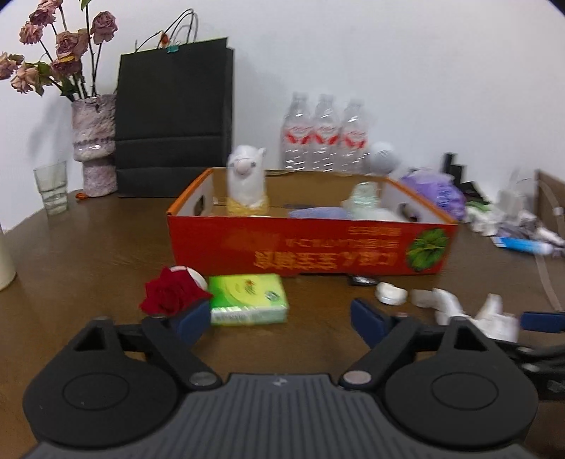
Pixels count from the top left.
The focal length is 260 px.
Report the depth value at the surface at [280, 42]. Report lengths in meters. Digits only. 0.47
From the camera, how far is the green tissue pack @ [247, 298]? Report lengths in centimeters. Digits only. 21
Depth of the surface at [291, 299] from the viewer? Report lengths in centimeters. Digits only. 24
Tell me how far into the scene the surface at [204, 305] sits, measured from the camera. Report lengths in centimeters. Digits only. 13
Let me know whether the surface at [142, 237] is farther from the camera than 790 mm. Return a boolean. false
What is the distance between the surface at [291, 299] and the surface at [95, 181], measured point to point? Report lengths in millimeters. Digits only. 532
